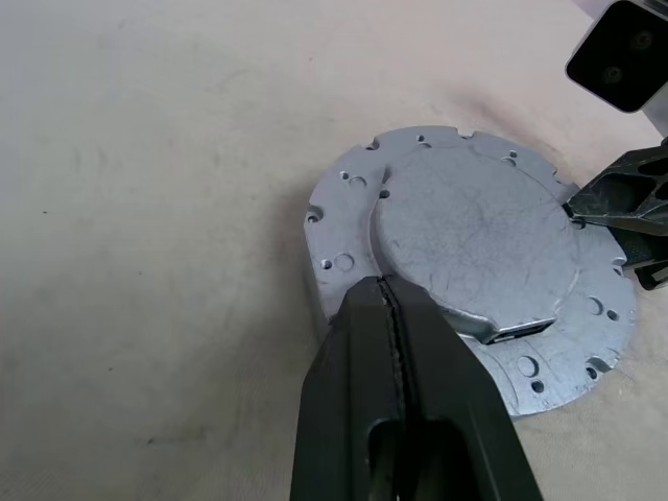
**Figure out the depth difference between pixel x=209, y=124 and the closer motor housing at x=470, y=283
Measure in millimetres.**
About 56 millimetres.

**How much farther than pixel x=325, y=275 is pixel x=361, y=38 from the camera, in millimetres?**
I'd say 141 millimetres.

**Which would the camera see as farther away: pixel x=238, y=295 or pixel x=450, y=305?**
Pixel x=238, y=295.

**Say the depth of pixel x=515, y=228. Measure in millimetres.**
Somewhere near 117 millimetres.

